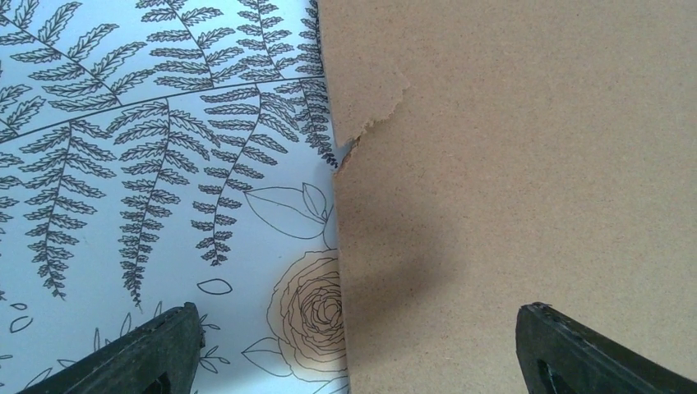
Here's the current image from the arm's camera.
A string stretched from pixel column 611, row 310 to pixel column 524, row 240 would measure five centimetres.
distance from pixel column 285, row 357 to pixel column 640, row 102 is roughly seventeen centimetres
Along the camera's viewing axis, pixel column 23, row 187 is nine centimetres out.
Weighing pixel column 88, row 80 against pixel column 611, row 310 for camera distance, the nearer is pixel column 88, row 80.
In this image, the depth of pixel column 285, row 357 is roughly eleven centimetres.
